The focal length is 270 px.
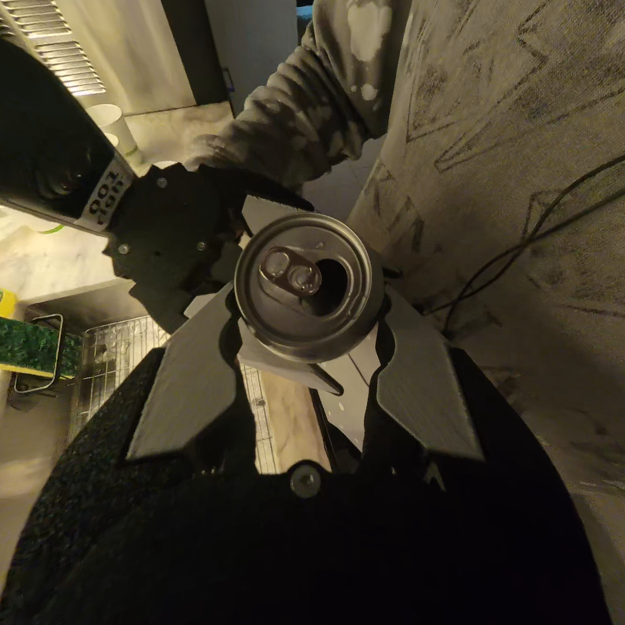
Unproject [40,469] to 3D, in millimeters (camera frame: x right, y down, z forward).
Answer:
(-490, 283, 485)

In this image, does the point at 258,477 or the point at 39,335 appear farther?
the point at 39,335

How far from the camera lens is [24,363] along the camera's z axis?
0.471m

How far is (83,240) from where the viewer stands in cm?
57.9

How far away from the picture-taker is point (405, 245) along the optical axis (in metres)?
0.210

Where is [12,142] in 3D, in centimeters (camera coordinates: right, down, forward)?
(-8.5, -4.9, 7.6)

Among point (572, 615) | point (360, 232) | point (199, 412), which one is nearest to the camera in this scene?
point (572, 615)

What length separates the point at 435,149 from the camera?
16.6cm

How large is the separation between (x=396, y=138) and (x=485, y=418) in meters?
0.207

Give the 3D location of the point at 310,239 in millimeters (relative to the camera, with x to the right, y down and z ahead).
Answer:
(-1, -31, 109)

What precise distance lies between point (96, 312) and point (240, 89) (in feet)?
5.401

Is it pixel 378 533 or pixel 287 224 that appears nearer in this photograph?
pixel 378 533

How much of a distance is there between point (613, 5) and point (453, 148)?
0.071 meters

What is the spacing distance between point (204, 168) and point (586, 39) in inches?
7.65

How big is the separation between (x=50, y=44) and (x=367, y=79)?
864 millimetres

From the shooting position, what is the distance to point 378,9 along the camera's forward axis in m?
0.208

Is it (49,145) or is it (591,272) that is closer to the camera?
(49,145)

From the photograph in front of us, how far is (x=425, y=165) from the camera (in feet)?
0.574

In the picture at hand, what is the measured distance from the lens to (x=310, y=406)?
0.431m

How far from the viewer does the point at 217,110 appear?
79.8 centimetres

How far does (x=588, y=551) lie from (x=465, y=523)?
2.2 centimetres

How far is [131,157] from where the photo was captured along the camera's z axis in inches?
26.02

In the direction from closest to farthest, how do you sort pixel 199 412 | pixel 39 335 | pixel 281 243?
pixel 199 412
pixel 281 243
pixel 39 335
